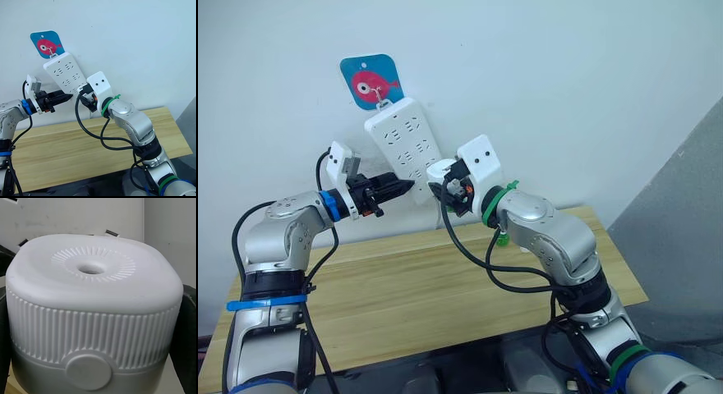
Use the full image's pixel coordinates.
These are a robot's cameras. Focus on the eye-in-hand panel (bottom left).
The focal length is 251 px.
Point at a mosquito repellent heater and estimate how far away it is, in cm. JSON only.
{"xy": [94, 297], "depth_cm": 6.6}
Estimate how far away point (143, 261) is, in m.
0.089
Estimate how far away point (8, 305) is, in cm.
7.9
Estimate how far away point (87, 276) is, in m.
0.076
